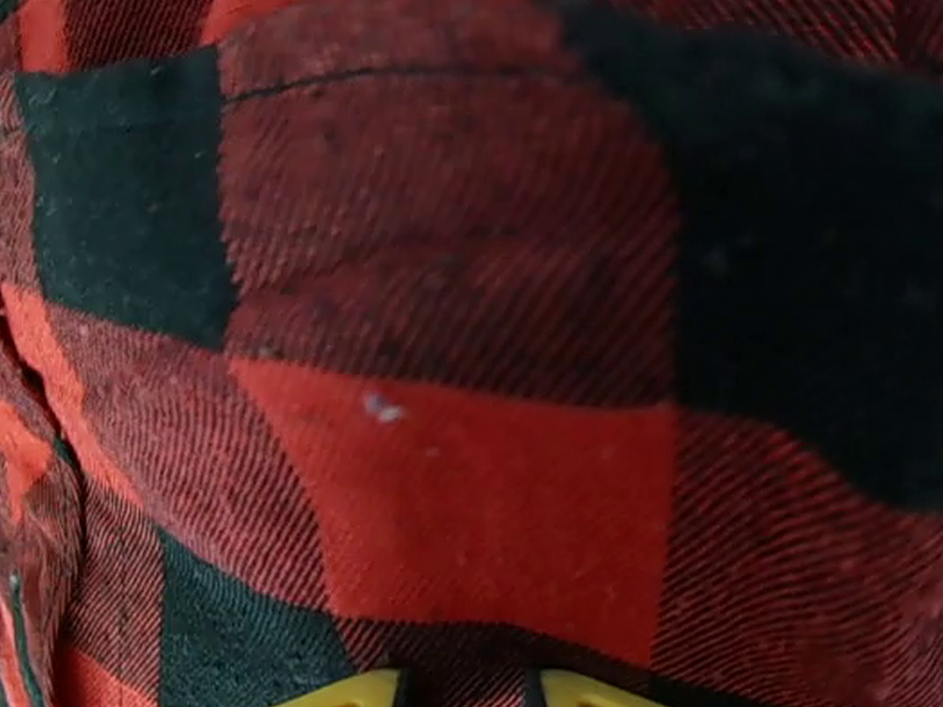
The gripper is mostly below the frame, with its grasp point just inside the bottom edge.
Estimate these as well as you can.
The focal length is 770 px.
<question>If the end effector wanted to touch the cloth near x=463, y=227, how should it shift along each of its own axes?</question>
<answer>You'd move 0.003m left, 0.059m up and 0.011m forward.</answer>
